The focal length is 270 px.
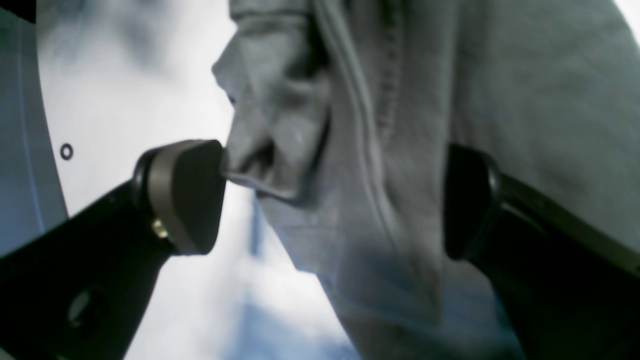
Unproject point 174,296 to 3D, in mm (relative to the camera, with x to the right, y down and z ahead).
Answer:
(-80, 63, 150)

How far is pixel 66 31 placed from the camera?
0.162m

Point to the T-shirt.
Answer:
(379, 164)

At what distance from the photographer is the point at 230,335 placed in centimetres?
14.3

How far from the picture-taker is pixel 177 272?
14.9 cm

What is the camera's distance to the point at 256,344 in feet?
0.459

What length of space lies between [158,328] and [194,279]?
38 mm

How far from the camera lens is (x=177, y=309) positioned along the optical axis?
150mm

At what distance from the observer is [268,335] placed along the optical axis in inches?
5.45

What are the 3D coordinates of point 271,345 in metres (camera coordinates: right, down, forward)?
(-0.025, 0.084, 0.138)

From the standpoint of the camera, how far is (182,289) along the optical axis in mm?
148

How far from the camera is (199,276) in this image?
0.479 feet
